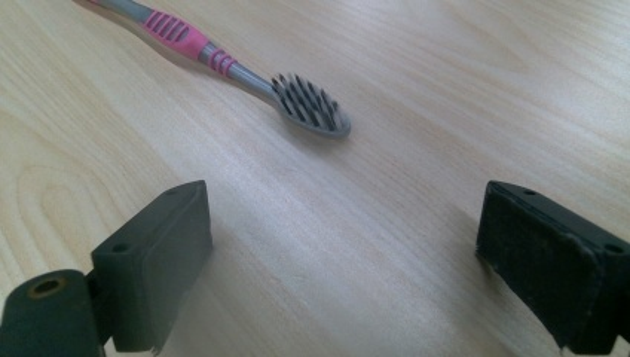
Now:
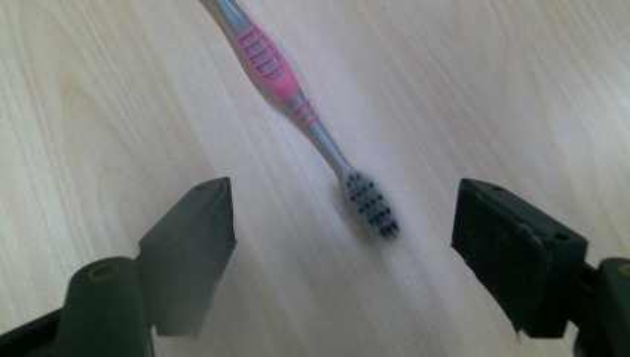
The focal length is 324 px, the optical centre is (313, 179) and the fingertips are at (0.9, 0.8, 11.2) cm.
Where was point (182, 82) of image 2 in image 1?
[102, 79]
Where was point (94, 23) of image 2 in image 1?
[13, 59]
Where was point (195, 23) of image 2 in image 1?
[110, 36]
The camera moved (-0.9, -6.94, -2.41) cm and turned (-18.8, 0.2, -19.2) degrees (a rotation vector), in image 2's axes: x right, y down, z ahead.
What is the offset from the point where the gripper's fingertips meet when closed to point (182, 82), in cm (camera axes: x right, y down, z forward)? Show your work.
Match in image 1: (102, 79)
Lens distortion: small
With the camera's turn undone = (102, 79) rotated by (18.8, -0.2, 19.2) degrees = (128, -141)
Parallax in y = -141 − 82 = -223 px
Pixels from centre = -141 − 179 = -320 px
Depth = (focal length × move down − pixels from centre × move ahead) ÷ parallax = (324 × (-6.94) − (-320) × (-2.41)) ÷ (-223) = (-2248.56 − 771.2) ÷ (-223) = -3019.76 ÷ (-223) = 13.5 cm
Right of the camera = (x − centre x) × depth ÷ focal length = (182 − 313) × 13.5 ÷ 324 = -5.5 cm
Down from the camera = (y − centre y) × depth ÷ focal length = (82 − 179) × 13.5 ÷ 324 = -4.0 cm
From the fingertips = (right, down, depth) − fingertips = (-5.5, -4.0, 13.5) − (0.9, 0.8, 11.2) = (-6.4, -4.8, 2.3) cm
Between the fingers? no
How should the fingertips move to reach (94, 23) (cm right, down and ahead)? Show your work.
Match in image 1: (13, 59)
Lens distortion: small
With the camera's turn undone = (13, 59) rotated by (18.8, -0.2, 19.2) degrees = (19, -215)
Parallax in y = -215 − 23 = -238 px
Pixels from centre = -215 − 179 = -394 px
Depth = (focal length × move down − pixels from centre × move ahead) ÷ parallax = (324 × (-6.94) − (-394) × (-2.41)) ÷ (-238) = (-2248.56 − 949.54) ÷ (-238) = -3198.1 ÷ (-238) = 13.4 cm
Right of the camera ≈ -9.2 cm
Down from the camera ≈ -6.5 cm
From the fingertips = (right, down, depth) − fingertips = (-9.2, -6.5, 13.4) − (0.9, 0.8, 11.2) = (-10.1, -7.3, 2.2) cm
Between the fingers? no
